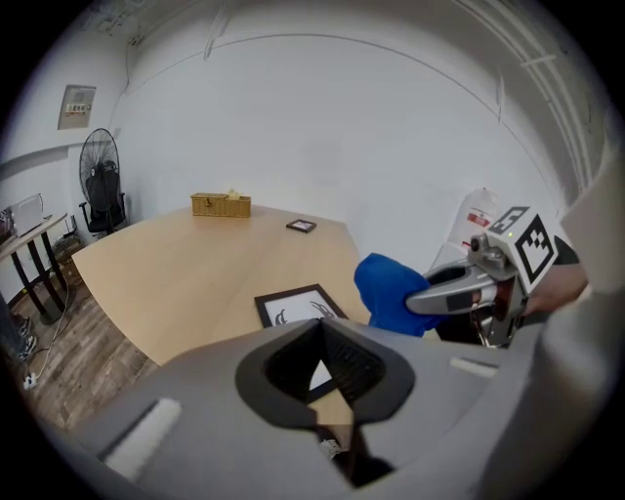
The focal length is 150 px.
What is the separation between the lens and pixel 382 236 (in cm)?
101.4

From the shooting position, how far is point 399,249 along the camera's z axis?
3.388 ft

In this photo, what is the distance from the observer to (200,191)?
1.050 meters

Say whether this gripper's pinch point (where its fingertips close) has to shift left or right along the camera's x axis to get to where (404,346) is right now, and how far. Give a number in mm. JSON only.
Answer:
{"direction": "right", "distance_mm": 34}

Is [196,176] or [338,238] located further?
[196,176]

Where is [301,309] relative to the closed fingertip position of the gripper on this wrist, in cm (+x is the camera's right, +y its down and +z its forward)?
(-3.3, 6.3, 16.4)

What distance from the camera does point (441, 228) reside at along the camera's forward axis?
92.4 centimetres

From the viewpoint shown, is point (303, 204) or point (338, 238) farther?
point (303, 204)

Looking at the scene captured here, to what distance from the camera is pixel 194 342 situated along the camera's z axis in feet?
0.545

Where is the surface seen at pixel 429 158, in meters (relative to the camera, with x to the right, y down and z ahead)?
(0.786, -0.620, 0.758)

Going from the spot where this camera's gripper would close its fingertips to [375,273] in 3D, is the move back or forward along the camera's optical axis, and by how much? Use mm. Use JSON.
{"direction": "forward", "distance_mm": 63}

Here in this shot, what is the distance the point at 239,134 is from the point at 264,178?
0.394 meters

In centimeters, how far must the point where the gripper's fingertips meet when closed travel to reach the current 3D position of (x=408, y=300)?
11.0

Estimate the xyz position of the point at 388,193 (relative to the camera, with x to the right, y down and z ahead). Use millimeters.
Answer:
(499, -373, 896)

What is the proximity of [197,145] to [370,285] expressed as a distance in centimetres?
155.3

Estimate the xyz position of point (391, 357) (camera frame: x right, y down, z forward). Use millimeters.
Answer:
(32, 45, 49)

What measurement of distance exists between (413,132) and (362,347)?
122.2cm

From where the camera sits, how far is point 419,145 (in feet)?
2.413

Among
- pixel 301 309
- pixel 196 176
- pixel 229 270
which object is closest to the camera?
pixel 301 309

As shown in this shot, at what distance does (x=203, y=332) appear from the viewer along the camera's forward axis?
0.608ft

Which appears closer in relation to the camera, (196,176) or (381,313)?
(381,313)

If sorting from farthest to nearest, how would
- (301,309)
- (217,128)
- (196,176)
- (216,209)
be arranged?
(196,176), (217,128), (216,209), (301,309)

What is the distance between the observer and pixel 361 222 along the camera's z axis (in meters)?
0.995

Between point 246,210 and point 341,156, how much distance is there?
0.667 m

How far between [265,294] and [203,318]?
129 millimetres

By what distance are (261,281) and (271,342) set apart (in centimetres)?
28.4

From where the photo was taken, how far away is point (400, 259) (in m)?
1.061
